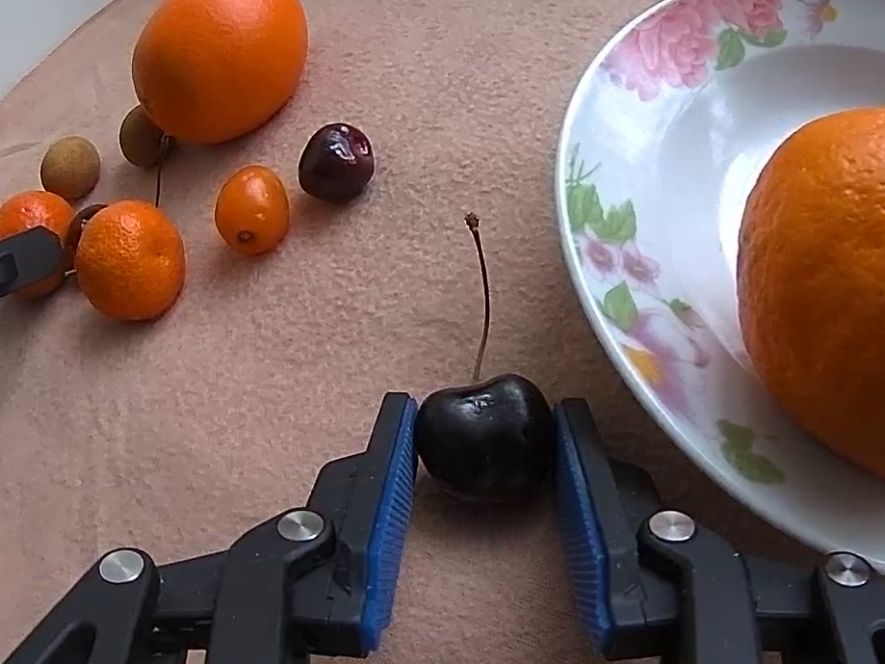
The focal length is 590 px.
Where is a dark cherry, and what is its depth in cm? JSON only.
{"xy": [336, 166], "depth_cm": 17.1}
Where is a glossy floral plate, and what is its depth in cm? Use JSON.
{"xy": [684, 105], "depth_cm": 15.0}
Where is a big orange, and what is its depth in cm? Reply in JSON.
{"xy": [219, 57], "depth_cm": 18.2}
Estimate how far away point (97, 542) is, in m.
0.12
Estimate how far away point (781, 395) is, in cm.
8.7
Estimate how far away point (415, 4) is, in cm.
24.0
